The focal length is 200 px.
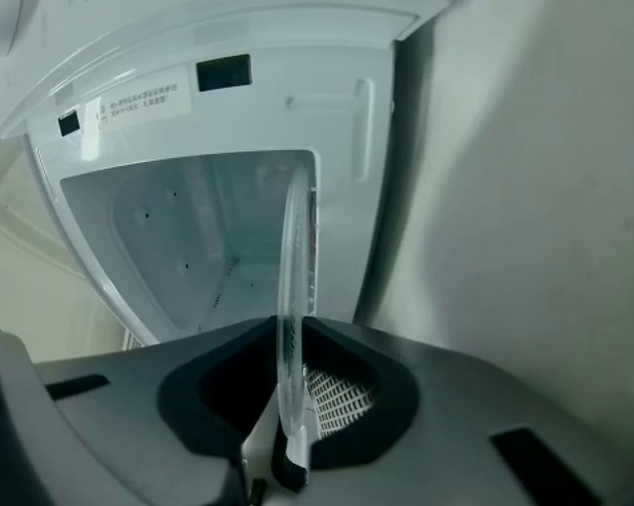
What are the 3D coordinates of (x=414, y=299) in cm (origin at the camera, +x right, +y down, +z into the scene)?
(5.1, 2.5, 10.1)

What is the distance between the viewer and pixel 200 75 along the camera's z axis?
4.9cm

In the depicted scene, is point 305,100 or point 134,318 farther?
point 134,318

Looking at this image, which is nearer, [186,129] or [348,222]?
[186,129]

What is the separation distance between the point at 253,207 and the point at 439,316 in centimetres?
35.8

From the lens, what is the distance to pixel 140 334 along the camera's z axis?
17.4 cm

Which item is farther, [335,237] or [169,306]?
[169,306]

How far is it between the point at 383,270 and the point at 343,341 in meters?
0.065

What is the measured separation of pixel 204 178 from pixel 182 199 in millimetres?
62

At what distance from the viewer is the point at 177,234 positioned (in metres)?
0.253

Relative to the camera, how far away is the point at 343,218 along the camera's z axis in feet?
0.307

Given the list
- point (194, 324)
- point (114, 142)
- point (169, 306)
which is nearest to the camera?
point (114, 142)

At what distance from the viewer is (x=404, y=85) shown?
77 mm

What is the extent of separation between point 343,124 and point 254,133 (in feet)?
0.116

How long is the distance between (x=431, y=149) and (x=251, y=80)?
7.8cm

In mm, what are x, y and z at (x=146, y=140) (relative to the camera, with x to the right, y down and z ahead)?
(-76, -49, 61)

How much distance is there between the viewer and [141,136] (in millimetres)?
60

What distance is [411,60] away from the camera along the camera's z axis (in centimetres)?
6.6

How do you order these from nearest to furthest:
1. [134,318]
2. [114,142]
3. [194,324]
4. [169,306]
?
[114,142], [134,318], [169,306], [194,324]

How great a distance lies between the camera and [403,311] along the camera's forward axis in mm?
112

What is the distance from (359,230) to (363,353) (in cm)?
5.6

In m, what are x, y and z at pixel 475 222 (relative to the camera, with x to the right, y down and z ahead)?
(0.054, -0.009, 0.059)

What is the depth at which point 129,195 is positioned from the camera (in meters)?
0.147
